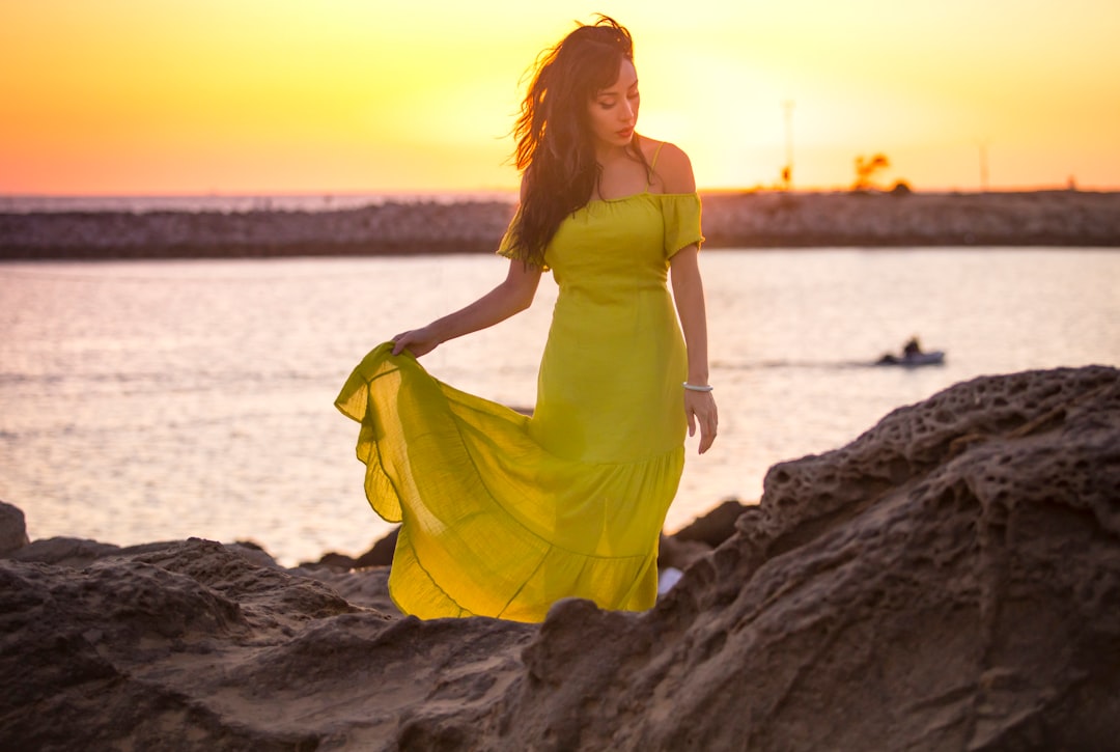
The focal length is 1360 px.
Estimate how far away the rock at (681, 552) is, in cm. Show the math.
Endpoints: (658, 550), (711, 550)
Real size ≈ 29.8 cm
Size in the image = 711 - 658 = 53 px
Depth = focal length * real size / size in the image = 1360 * 29.8 / 53 = 764.7 cm
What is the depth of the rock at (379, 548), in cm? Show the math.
Endpoints: (354, 567), (400, 527)
Real size ≈ 33.9 cm
Size in the image = sqrt((400 - 354)^2 + (567 - 527)^2) = 61 px
Depth = focal length * real size / size in the image = 1360 * 33.9 / 61 = 755.8 cm
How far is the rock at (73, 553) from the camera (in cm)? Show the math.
Endpoints: (12, 557), (121, 550)
Real size ≈ 39.4 cm
Size in the image = sqrt((121 - 12)^2 + (557 - 550)^2) = 109 px
Depth = focal length * real size / size in the image = 1360 * 39.4 / 109 = 491.6 cm
